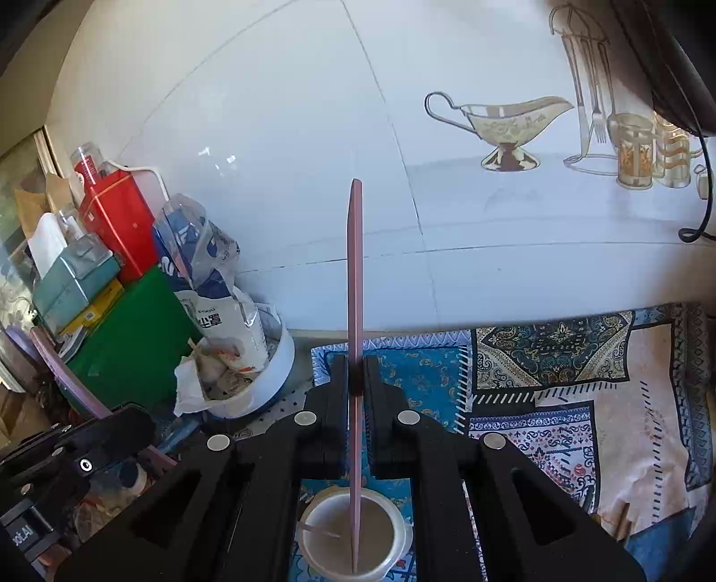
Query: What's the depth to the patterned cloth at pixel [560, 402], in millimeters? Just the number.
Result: 250
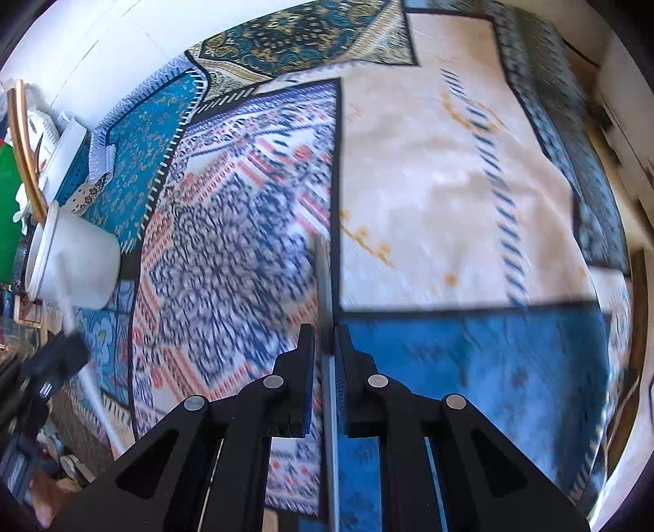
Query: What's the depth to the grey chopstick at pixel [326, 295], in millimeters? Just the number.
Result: 135
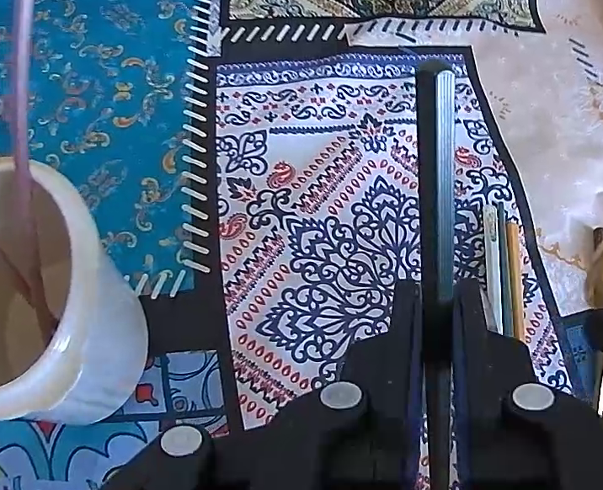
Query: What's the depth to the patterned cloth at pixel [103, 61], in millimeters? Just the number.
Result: 307
